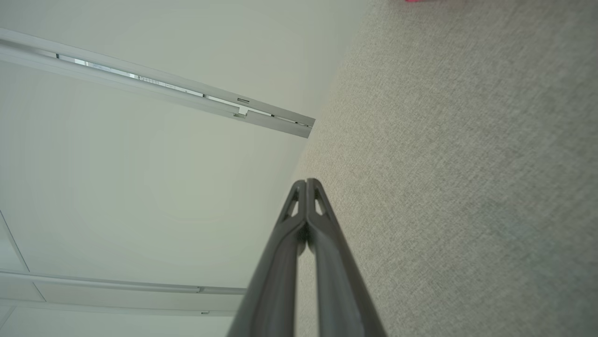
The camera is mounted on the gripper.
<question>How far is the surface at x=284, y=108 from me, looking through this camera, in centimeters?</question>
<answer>73.3</answer>
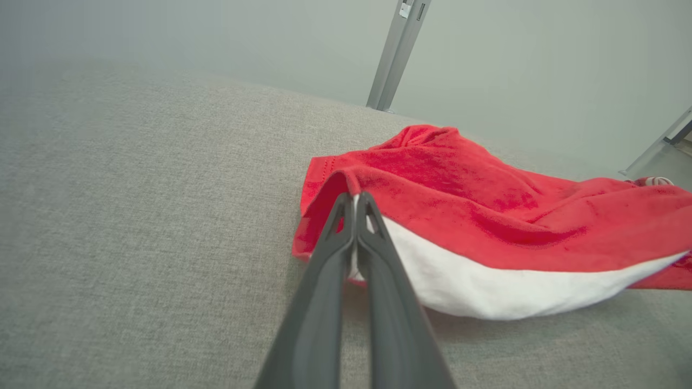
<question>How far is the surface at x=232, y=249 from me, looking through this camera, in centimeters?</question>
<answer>16.6</answer>
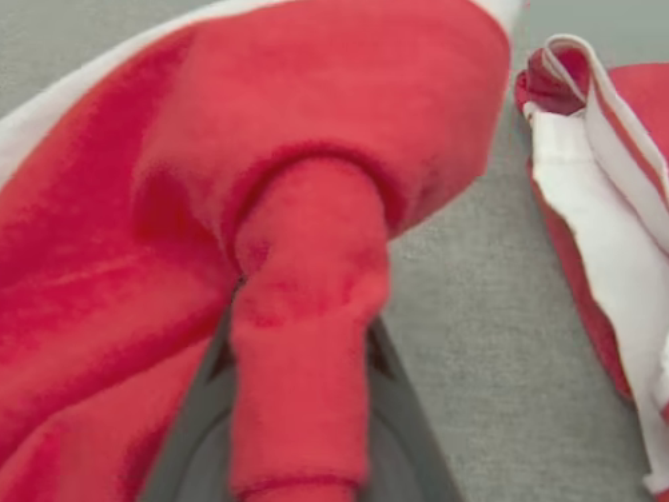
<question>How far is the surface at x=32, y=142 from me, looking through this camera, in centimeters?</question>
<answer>12.5</answer>
